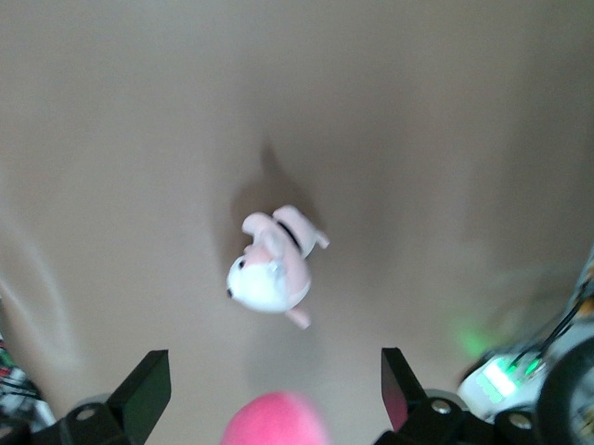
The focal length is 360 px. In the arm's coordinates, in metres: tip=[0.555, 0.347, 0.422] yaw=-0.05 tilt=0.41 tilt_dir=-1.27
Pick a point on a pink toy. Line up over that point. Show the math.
Pink toy: pixel (269, 280)
Spot straight below the gripper: (245, 128)
Error right in the image ≈ 0.013 m
Error up in the image ≈ -0.161 m
Image right, in the arm's axes = (cos(yaw), sin(yaw)) = (cos(-0.05), sin(-0.05)) = (0.999, -0.050)
Image up, in the arm's axes = (-sin(yaw), cos(yaw)) = (0.050, 0.999)
Move = error right × image right + error up × image up = 0.013 × (0.999, -0.050) + (-0.161) × (0.050, 0.999) = (0.005, -0.161) m
Goal = tip + move = (0.555, 0.347) + (0.005, -0.161) = (0.560, 0.186) m
Distance to move = √(0.005² + (-0.161)²) = 0.161 m
Lined up before the move (within 0.02 m)? 0.161 ≥ 0.02, so no
